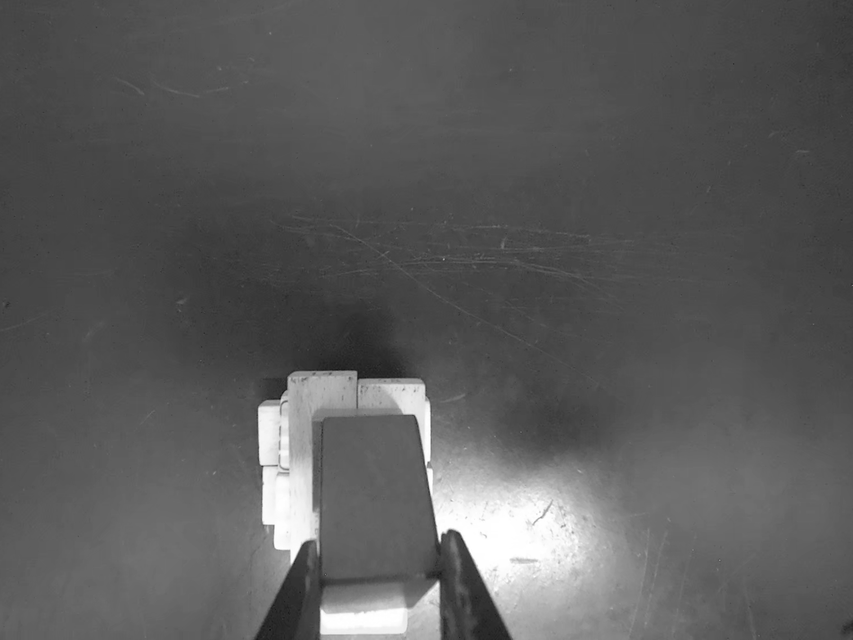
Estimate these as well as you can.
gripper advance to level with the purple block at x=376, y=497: 0.014 m
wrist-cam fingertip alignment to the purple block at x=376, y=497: Right: 0.002 m / up: 0.003 m
